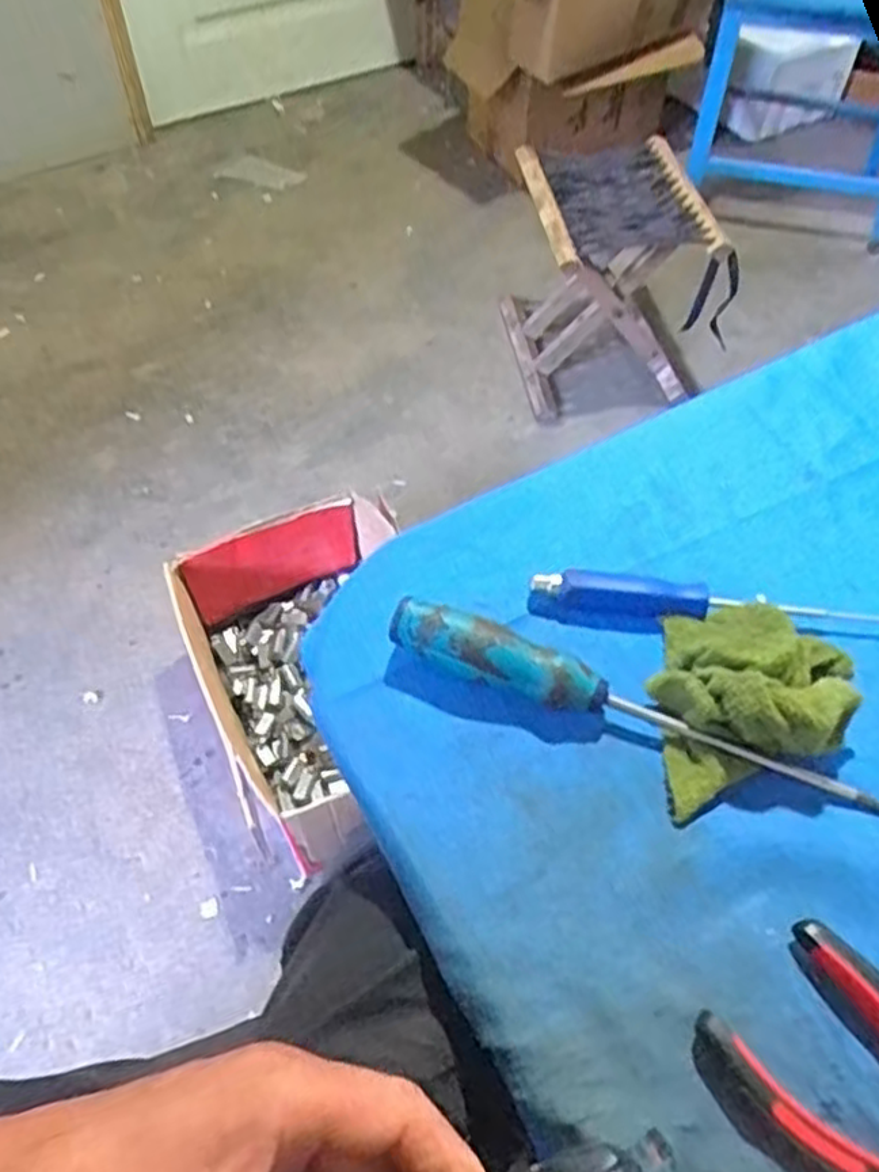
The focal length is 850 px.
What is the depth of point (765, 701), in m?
0.38
